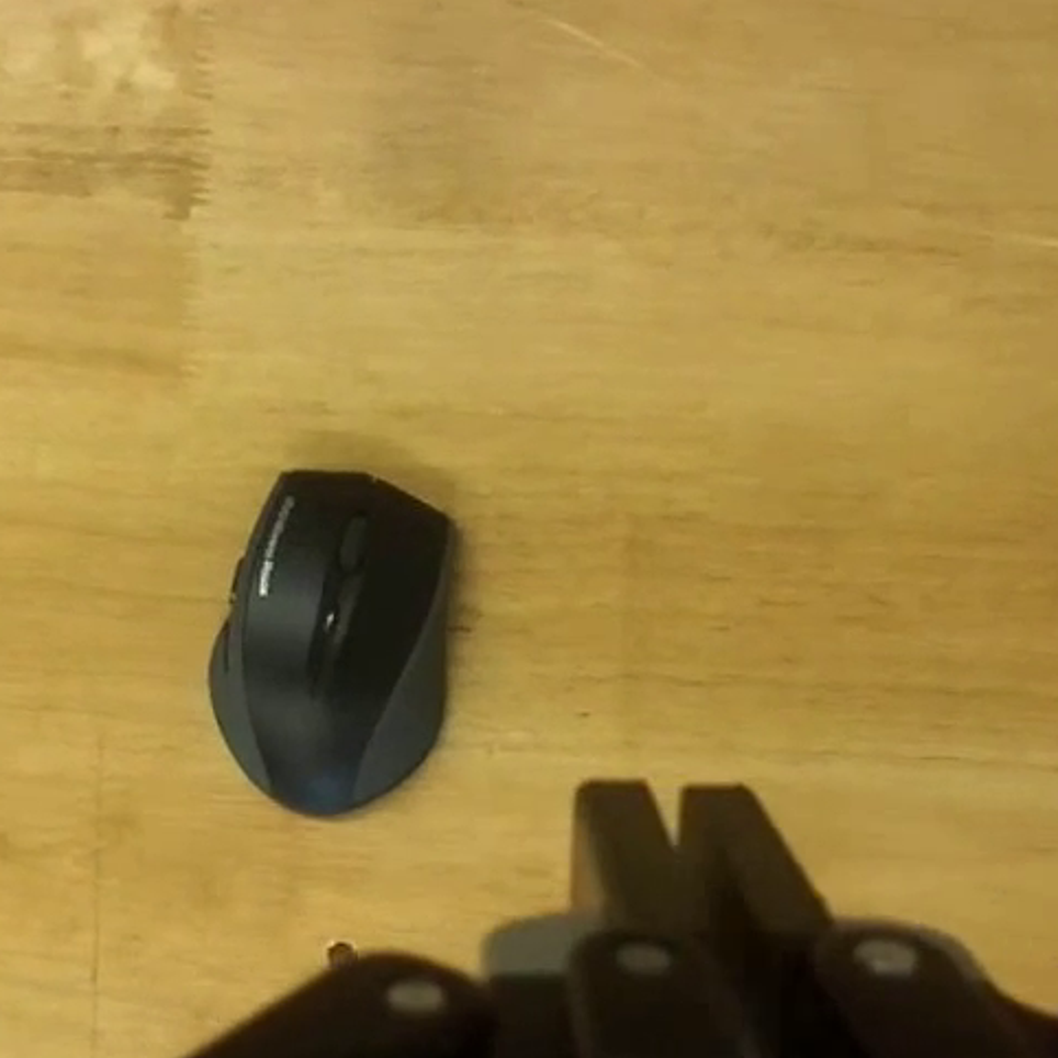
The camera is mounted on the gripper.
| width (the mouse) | 0.066 metres |
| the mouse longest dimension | 0.101 metres |
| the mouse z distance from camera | 0.451 metres |
